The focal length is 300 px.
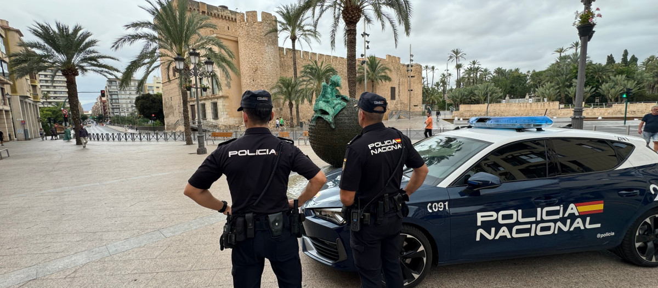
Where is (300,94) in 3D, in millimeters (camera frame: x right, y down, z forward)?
(-2989, -5180, 31391)

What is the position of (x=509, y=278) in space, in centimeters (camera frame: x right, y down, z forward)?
(171, 127, 286)

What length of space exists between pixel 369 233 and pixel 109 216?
486 cm

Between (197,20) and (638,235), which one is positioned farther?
(197,20)

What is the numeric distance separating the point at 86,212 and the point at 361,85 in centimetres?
4047

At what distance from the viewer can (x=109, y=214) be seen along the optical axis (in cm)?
507

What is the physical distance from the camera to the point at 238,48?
35250 millimetres

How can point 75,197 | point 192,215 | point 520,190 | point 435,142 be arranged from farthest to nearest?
point 75,197
point 192,215
point 435,142
point 520,190

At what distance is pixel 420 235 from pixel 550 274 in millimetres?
1458

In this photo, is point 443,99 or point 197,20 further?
point 443,99

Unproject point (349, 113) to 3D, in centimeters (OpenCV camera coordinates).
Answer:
(38, -58, 570)

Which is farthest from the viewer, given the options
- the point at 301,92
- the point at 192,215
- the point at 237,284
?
the point at 301,92

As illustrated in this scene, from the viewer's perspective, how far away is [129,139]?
87.6 feet

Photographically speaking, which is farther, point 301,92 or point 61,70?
point 301,92

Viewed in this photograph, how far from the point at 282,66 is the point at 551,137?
3715cm

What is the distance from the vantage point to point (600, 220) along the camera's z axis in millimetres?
2797

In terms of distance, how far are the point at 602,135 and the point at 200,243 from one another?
15.4 feet

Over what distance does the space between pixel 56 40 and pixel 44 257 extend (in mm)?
21878

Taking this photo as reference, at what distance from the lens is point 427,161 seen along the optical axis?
128 inches

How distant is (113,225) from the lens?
15.0 feet

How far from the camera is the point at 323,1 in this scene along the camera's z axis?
42.2 feet

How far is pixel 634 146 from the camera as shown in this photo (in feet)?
10.0

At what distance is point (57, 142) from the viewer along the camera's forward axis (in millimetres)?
26203
